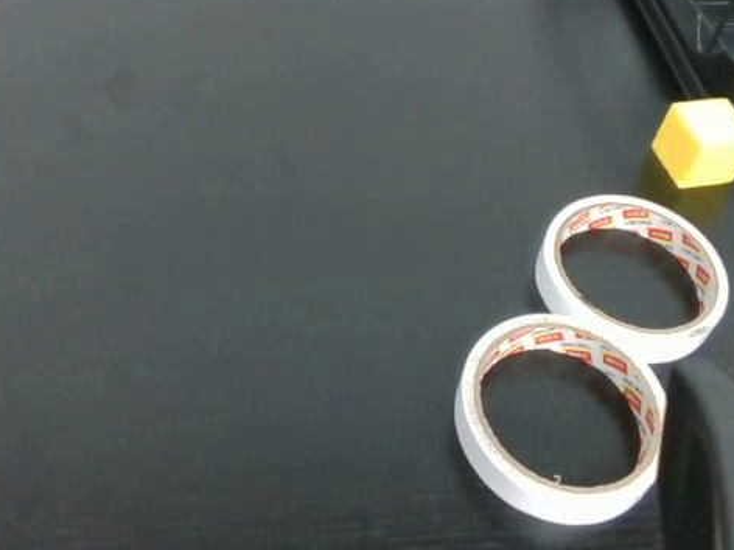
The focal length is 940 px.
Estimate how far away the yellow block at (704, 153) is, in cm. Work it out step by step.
Physical span ~ 4.9 cm
Opposite edges: (699, 100), (708, 185)
Span in the image = sqrt((708 - 699)**2 + (185 - 100)**2) = 85 px
Depth = focal length * physical span / span in the image = 940 * 4.9 / 85 = 54.2 cm
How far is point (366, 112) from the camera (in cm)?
54.7
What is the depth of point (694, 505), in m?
0.099
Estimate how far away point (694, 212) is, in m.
0.525
